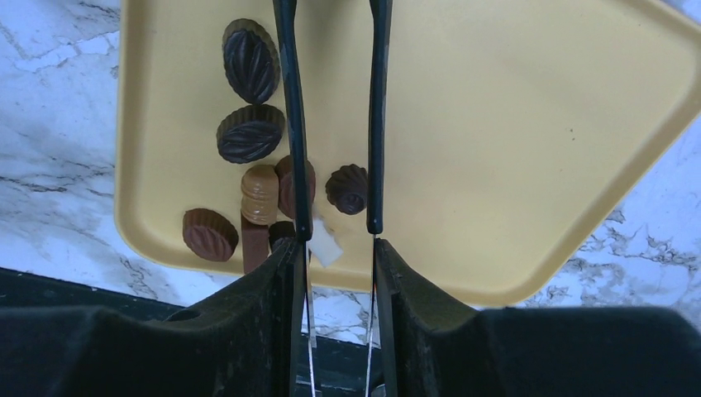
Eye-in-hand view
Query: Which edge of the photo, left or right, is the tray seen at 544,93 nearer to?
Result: Right
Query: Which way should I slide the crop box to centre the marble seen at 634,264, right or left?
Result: Right
